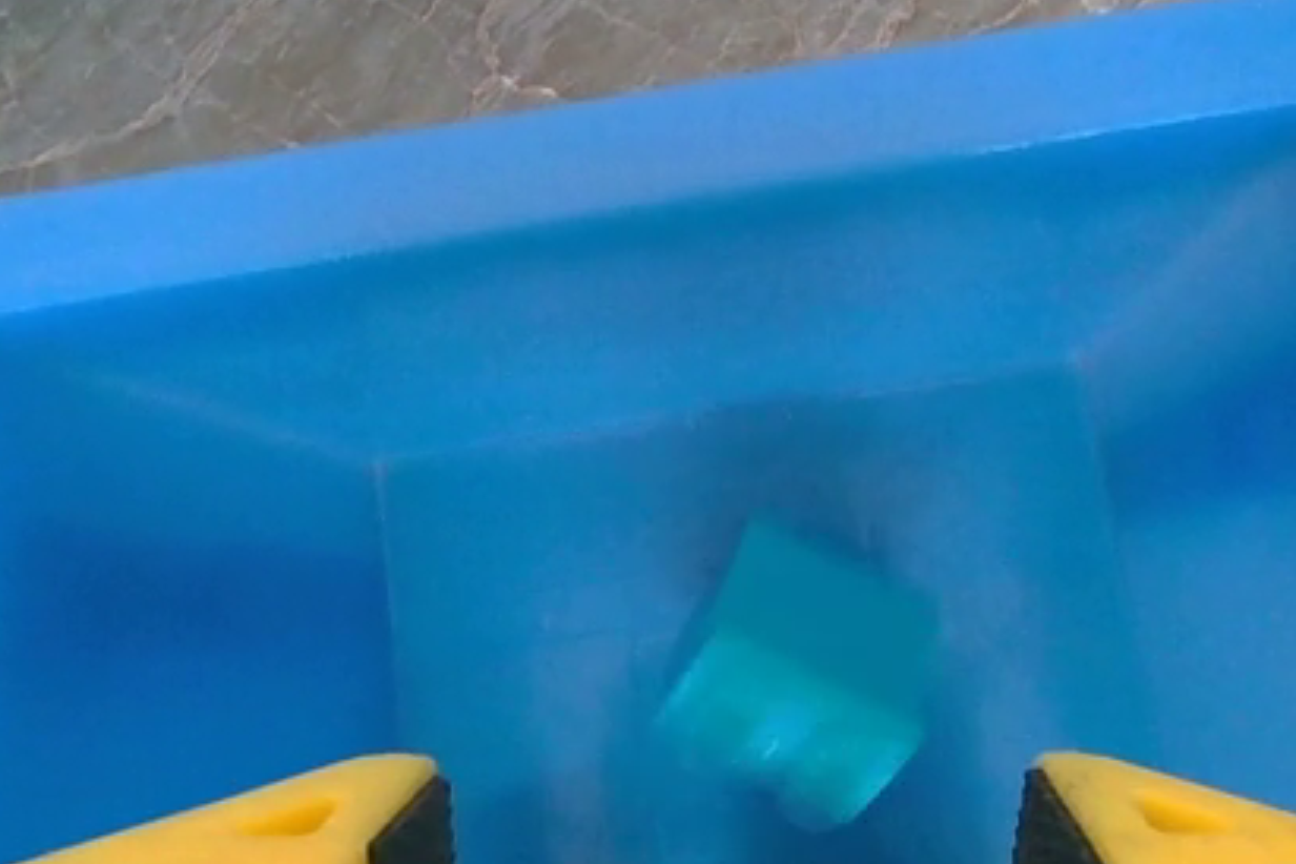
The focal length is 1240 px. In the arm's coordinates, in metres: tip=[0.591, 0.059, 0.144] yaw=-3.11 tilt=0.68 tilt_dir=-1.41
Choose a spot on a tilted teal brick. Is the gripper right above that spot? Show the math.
Tilted teal brick: at (796, 673)
Where the gripper would land: (790, 725)
Offset right in the picture ≈ 0.000 m
Offset up in the picture ≈ 0.007 m
Picture right, in the arm's axes = (cos(yaw), sin(yaw)) = (cos(-3.11), sin(-3.11)) = (-1.000, -0.032)
Picture up, in the arm's axes = (-sin(yaw), cos(yaw)) = (0.032, -1.000)
Move = offset right × picture right + offset up × picture up = 0.000 × (-1.000, -0.032) + 0.007 × (0.032, -1.000) = (0.000, -0.007) m
Goal = tip + move = (0.591, 0.059) + (0.000, -0.007) = (0.591, 0.052) m
Length of the move = √(0.000² + (-0.007)²) = 0.007 m
Lined up (within 0.02 m)? 0.007 < 0.02, so yes
